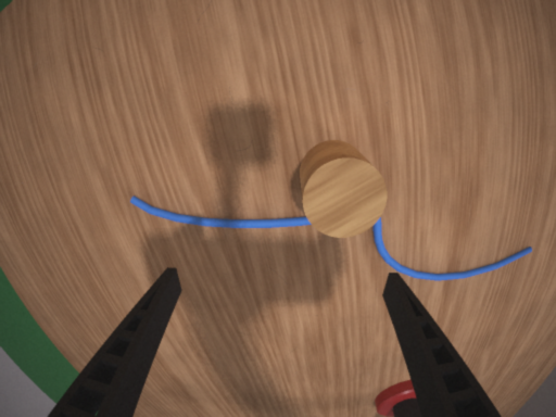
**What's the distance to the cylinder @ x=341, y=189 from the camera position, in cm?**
15.4 centimetres from the camera.

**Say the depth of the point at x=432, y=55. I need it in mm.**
161 millimetres or so.

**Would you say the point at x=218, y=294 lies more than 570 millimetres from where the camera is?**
no

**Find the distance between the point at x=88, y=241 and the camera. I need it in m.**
It's 0.238 metres away.

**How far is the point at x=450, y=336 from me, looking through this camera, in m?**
0.279 metres.

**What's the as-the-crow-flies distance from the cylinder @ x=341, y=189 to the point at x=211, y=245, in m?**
Around 0.127 metres.

